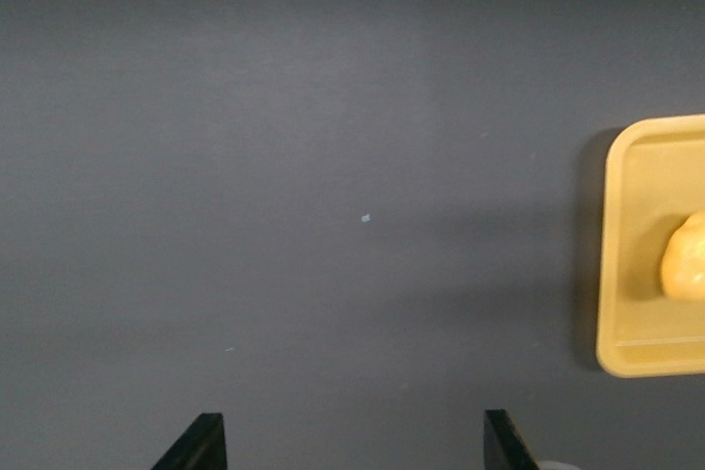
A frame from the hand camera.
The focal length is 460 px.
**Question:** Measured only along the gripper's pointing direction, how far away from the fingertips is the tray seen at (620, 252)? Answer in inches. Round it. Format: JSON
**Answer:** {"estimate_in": 13}

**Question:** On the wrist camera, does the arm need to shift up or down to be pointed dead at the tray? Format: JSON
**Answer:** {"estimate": "up"}

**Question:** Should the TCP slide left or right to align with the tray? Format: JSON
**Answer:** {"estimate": "right"}

